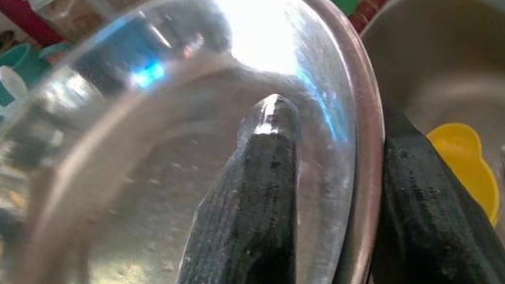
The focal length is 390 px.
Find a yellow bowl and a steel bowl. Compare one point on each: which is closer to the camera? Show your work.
Yellow bowl: pixel (456, 142), depth ≈ 35.3 cm
Steel bowl: pixel (107, 162), depth ≈ 18.7 cm
Depths: 18.7 < 35.3
Answer: steel bowl
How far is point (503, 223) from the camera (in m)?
0.342
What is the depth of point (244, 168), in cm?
7.0
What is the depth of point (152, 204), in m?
0.163
